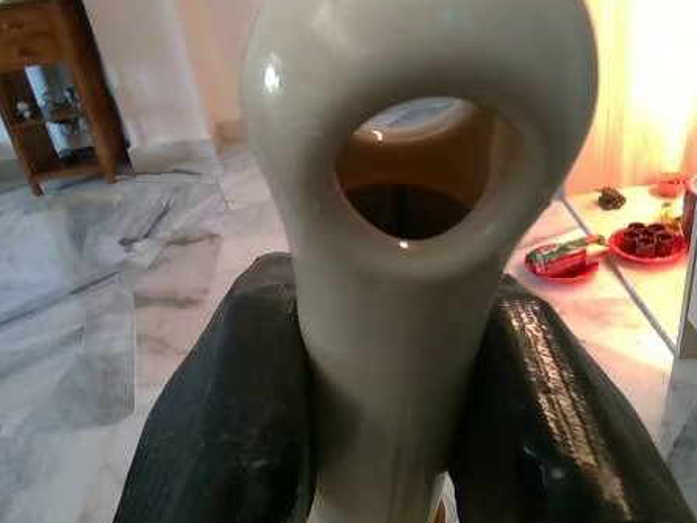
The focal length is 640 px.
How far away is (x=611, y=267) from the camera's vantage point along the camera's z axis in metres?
1.43

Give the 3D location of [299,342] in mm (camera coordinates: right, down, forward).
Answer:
(-5, 9, 70)

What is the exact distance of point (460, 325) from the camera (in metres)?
0.07

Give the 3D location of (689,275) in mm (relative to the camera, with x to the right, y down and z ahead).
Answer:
(584, 23, 1112)

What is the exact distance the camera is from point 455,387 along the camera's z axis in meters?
0.07

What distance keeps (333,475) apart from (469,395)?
2.0 centimetres

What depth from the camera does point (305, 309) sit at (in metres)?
0.07

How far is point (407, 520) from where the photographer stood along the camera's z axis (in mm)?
92

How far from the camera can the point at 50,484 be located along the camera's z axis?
3.757 feet

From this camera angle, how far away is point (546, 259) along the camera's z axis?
1.44 metres

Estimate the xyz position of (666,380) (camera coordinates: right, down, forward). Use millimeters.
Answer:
(556, 207, 1142)

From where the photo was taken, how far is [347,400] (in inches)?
2.78

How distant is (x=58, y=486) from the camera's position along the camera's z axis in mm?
1139
